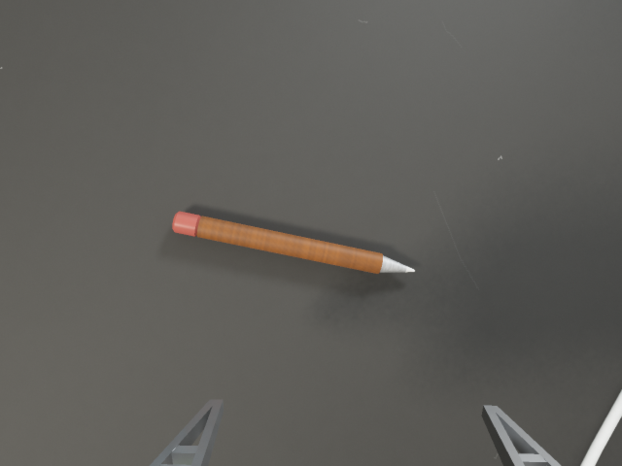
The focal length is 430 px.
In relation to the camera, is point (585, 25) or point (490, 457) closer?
point (490, 457)

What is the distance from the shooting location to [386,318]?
188 millimetres

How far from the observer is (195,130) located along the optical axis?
18.8 centimetres

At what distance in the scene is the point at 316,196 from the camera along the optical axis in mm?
191

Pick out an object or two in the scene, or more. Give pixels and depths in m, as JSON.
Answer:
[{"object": "pen", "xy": [285, 244], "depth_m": 0.178}]

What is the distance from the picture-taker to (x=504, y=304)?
0.195m

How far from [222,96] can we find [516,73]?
0.141 metres

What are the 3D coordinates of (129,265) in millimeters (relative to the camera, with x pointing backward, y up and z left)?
(-179, -14, 75)

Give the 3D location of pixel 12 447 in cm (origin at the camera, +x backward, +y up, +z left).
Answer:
(-16.7, -8.3, 11.6)

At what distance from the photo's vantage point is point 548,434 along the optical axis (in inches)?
7.50

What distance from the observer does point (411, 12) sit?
0.206 metres

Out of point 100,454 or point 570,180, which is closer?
point 100,454

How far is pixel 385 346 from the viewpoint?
0.187m

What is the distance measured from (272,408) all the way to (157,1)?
185 millimetres

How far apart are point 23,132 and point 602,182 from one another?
26.1 cm

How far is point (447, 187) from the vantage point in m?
0.198

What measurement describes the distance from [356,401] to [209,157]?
12.2 centimetres
